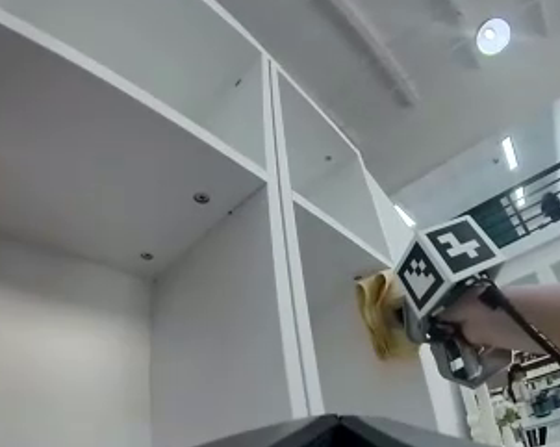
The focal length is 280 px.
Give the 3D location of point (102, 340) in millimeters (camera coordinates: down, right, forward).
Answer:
(129, -216, 298)

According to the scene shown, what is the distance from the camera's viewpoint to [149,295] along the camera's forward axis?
1.212 feet

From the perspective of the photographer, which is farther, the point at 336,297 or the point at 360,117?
the point at 360,117

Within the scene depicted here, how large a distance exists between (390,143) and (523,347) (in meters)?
4.187

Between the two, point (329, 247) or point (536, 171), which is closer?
point (329, 247)

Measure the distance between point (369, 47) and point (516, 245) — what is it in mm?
3123

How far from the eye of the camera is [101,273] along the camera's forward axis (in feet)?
1.113

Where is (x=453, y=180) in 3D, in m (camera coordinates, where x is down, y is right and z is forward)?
(-0.775, 2.716, 3.969)

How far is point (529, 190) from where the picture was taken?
3274 millimetres

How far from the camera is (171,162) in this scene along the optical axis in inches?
9.40

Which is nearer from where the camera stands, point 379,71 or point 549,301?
point 549,301

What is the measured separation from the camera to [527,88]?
119.41 inches

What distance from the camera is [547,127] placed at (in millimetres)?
3214

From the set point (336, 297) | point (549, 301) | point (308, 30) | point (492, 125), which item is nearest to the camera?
point (549, 301)

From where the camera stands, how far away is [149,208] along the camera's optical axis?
0.279m

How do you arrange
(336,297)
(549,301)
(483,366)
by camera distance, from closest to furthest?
(549,301) → (483,366) → (336,297)

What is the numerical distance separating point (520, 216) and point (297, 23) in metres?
3.814

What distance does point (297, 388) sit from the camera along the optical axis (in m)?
0.165

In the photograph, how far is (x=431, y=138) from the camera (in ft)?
12.412

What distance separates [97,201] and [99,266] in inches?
4.91

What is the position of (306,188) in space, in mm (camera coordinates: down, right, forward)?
(-87, 64, 686)

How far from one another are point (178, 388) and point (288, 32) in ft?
11.678

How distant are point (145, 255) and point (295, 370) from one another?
24.8cm
